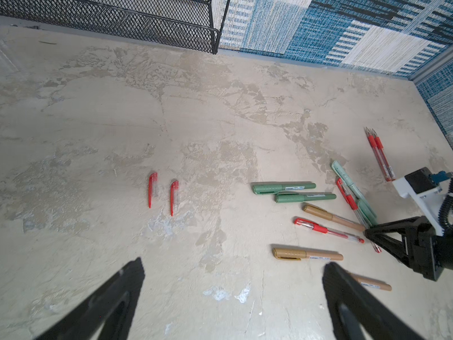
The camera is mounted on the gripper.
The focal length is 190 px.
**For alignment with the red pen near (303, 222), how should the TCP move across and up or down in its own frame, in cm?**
13.0 cm right, then 15.4 cm down

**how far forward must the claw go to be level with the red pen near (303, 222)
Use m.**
0.200 m

